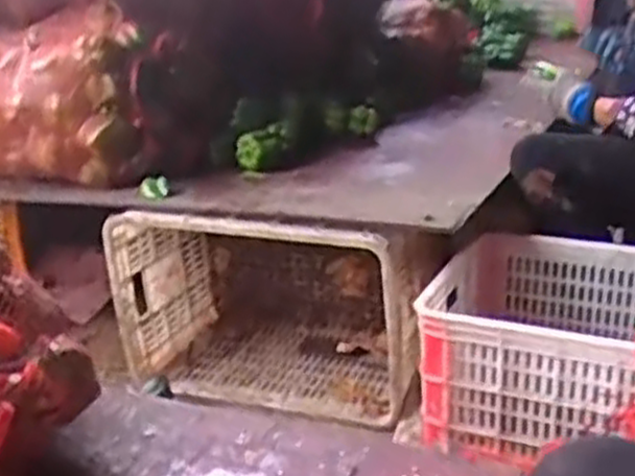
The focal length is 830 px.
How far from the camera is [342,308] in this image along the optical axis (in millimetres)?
1639

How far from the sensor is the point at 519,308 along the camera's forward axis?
4.828 ft

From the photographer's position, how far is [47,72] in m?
1.455

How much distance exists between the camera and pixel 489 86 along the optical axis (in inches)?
91.79

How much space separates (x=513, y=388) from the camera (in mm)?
1149

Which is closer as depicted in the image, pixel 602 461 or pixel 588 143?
pixel 602 461

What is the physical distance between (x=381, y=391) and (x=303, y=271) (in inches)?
12.02

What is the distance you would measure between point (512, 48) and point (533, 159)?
146.3cm

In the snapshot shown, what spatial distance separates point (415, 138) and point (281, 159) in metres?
0.332

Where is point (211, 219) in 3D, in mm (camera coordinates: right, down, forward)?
(-169, -28, 1373)

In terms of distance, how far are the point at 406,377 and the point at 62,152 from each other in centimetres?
71.8

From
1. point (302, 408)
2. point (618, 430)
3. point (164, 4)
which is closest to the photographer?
point (618, 430)

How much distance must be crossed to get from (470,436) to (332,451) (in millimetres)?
493

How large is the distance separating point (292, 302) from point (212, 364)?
0.200 m

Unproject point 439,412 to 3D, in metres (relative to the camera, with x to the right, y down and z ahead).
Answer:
(0.181, 0.261, 1.216)

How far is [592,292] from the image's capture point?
1.405 m

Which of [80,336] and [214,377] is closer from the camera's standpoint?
[214,377]

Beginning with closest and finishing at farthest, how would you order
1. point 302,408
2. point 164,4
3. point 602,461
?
point 602,461, point 302,408, point 164,4

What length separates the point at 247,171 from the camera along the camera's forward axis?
157.1cm

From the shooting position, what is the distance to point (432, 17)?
90.18 inches

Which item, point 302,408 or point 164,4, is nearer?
point 302,408

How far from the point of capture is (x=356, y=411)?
55.16 inches

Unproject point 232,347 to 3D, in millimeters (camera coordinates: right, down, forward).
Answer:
(-165, 214, 1638)
